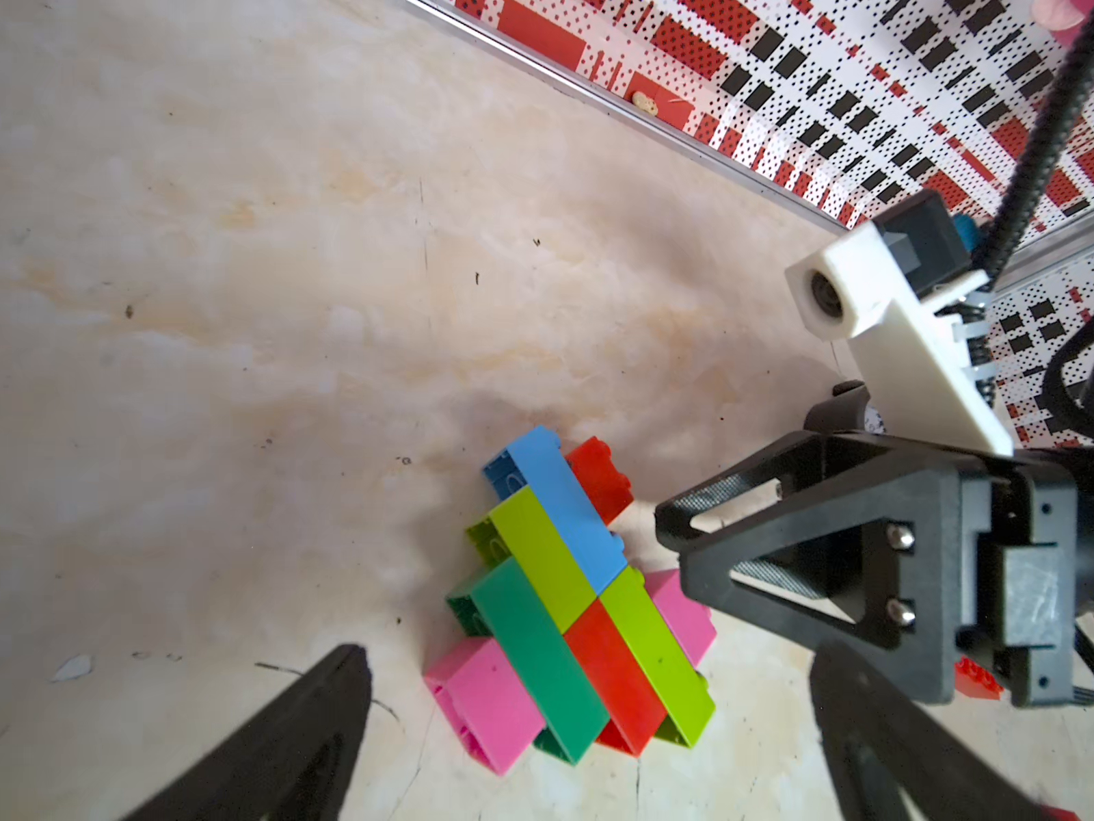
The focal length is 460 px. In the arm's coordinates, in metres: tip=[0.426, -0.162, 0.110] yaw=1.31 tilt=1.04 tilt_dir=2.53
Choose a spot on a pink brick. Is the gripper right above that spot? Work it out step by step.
Pink brick: at (473, 682)
Spot straight below the gripper: (480, 665)
Error right in the image: about -0.002 m
Error up in the image: about -0.004 m
Image right, in the arm's axes = (cos(yaw), sin(yaw)) = (cos(1.31), sin(1.31)) = (0.258, 0.966)
Image up, in the arm's axes = (-sin(yaw), cos(yaw)) = (-0.966, 0.258)
Move = error right * image right + error up * image up = -0.002 * (0.258, 0.966) + (-0.004) * (-0.966, 0.258) = (0.003, -0.003) m
Target = tip + move = (0.426, -0.162) + (0.003, -0.003) = (0.429, -0.165) m
Length of the move = sqrt(0.003^2 + (-0.003)^2) = 0.004 m
Lined up (within 0.02 m)? 0.004 < 0.02, so yes
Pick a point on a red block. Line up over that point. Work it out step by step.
Red block: at (596, 642)
Spot straight below the gripper: (480, 665)
Error right in the image: about 0.043 m
Error up in the image: about 0.007 m
Image right, in the arm's axes = (cos(yaw), sin(yaw)) = (cos(1.31), sin(1.31)) = (0.258, 0.966)
Image up, in the arm's axes = (-sin(yaw), cos(yaw)) = (-0.966, 0.258)
Move = error right * image right + error up * image up = 0.043 * (0.258, 0.966) + 0.007 * (-0.966, 0.258) = (0.004, 0.043) m
Target = tip + move = (0.426, -0.162) + (0.004, 0.043) = (0.430, -0.119) m
Length of the move = sqrt(0.004^2 + 0.043^2) = 0.043 m
Lined up before moving (within 0.02 m)? 0.043 >= 0.02, so no
